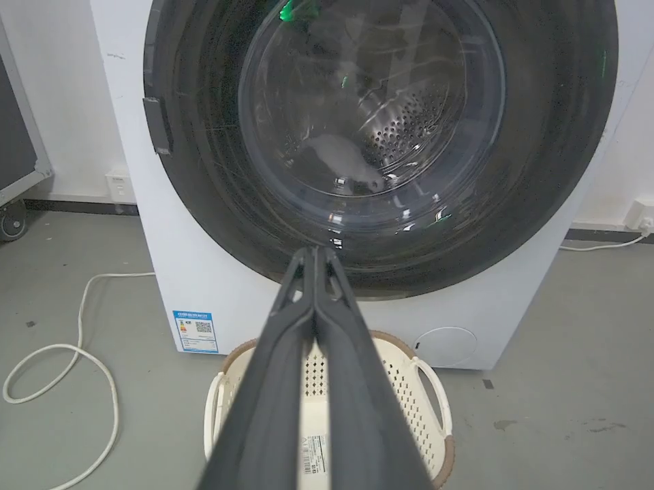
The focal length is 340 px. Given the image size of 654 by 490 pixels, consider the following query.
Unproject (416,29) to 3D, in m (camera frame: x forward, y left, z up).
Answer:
(0.360, -0.100, 0.240)

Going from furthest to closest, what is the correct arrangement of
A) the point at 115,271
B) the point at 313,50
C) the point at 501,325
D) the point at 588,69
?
the point at 115,271 > the point at 501,325 > the point at 313,50 > the point at 588,69

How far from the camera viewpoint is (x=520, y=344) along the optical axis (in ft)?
2.42

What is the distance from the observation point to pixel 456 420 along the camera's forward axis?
59.2 cm

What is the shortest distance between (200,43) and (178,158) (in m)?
0.13

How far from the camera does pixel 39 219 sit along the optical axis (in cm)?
106.7

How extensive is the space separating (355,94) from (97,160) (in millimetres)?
965

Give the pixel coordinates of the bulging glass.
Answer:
(362,116)

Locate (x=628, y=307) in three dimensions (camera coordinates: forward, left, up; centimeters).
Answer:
(84.4, -77.8, -16.1)

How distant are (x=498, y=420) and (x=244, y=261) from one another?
1.732 ft

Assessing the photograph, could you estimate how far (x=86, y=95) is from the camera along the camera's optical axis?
0.90 metres

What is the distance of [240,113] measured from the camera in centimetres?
39.9

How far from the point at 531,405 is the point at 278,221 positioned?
1.914 ft

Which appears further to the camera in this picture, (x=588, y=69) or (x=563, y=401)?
(x=563, y=401)

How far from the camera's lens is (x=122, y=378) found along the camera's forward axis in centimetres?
61.6

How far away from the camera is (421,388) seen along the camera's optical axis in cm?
48.5

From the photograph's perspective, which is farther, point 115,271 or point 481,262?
point 115,271

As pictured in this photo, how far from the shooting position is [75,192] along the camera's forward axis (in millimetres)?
1068
